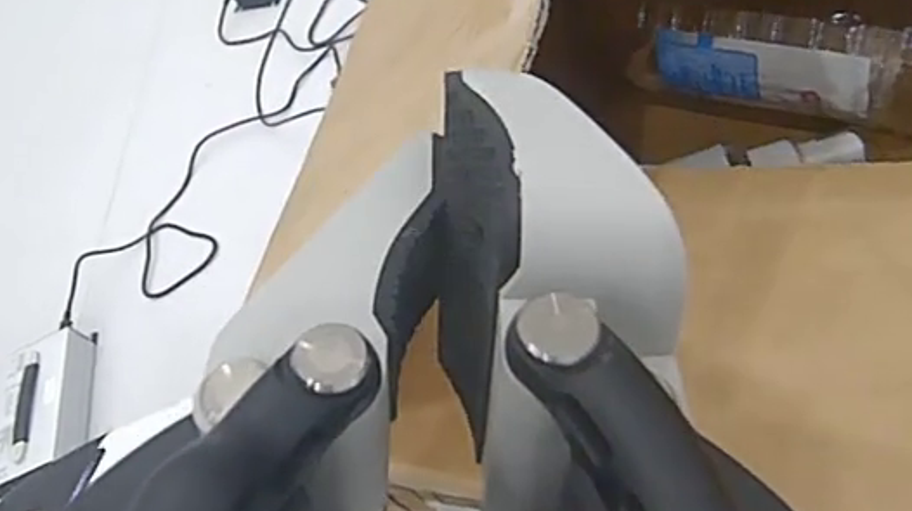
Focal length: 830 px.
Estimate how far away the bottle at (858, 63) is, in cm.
33.2
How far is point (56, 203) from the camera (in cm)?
178.7
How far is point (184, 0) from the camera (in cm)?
207.1
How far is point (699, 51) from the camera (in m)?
0.35
